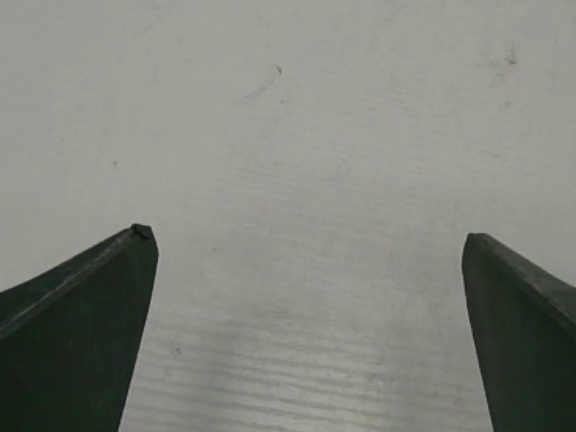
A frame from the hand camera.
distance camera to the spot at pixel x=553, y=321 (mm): 89
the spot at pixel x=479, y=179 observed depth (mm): 229
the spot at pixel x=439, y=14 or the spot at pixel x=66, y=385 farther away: spot at pixel x=439, y=14
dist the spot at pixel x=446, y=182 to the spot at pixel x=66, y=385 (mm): 161
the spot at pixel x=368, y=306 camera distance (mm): 212
